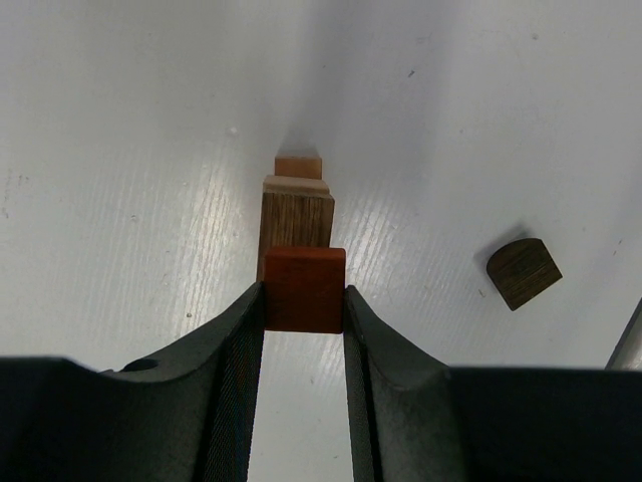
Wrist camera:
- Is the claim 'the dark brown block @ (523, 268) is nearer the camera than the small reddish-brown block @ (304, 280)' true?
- no
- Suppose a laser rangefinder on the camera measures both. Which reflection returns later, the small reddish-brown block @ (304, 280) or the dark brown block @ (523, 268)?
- the dark brown block
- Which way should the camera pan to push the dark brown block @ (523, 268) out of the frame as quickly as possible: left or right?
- left
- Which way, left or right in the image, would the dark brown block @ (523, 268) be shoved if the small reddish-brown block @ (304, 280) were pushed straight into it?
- right
